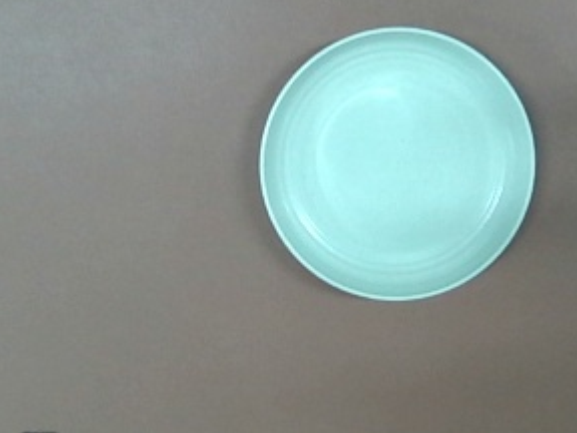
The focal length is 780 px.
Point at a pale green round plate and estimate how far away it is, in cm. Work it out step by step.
Position in the image: (397, 141)
Edges: (261, 164), (533, 164)
Size in pixels = 533 - 261 = 272 px
True size ≈ 18.3 cm
Depth = focal length · true size / size in pixels = 780 · 18.3 / 272 = 52.5 cm
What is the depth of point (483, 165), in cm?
53.0
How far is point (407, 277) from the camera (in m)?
0.540
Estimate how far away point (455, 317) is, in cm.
55.2
